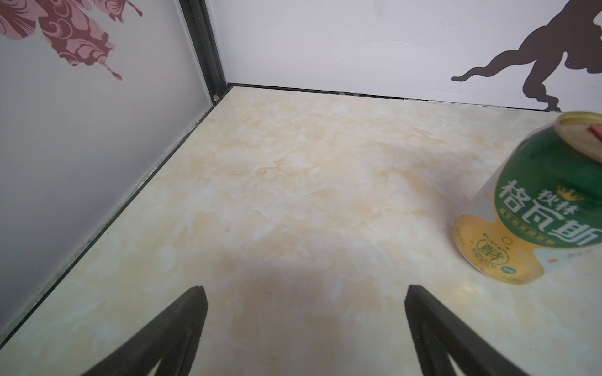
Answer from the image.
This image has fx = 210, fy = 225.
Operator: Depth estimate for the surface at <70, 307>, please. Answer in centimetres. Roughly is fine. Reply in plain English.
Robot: Close to 16 cm.
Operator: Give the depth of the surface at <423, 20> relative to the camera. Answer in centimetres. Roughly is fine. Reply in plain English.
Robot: It's roughly 34 cm from the lens.
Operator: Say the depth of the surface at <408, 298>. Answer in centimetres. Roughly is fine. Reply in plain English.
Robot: 9 cm.
